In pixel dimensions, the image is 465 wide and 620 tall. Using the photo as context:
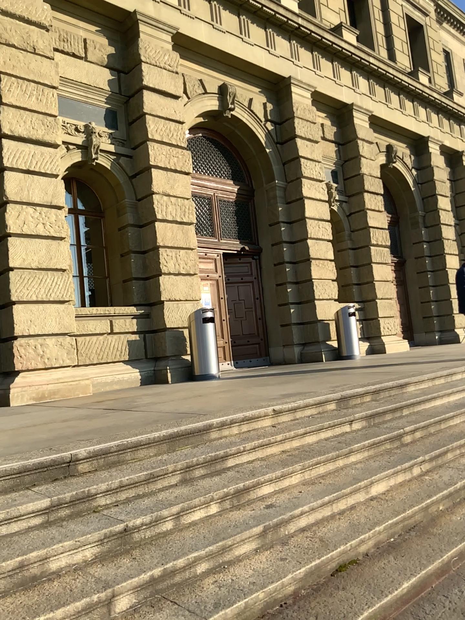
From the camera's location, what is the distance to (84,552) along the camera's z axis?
7.98 ft

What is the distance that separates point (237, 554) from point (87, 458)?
1.12 metres

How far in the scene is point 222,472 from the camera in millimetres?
3354

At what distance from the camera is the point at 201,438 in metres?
3.74

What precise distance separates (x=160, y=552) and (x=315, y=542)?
874mm

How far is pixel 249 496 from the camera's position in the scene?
10.2 ft

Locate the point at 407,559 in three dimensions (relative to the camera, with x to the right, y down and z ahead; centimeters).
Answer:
(94, 138, 276)

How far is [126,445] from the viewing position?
11.3 feet

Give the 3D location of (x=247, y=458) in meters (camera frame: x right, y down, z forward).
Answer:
(0.11, 1.08, 3.59)

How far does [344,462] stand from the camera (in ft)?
12.4

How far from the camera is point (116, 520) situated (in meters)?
2.66

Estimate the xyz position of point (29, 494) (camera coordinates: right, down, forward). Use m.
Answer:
(-1.08, 1.02, 2.74)

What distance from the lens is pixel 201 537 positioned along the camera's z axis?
2678 millimetres

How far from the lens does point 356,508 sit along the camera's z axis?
322 centimetres
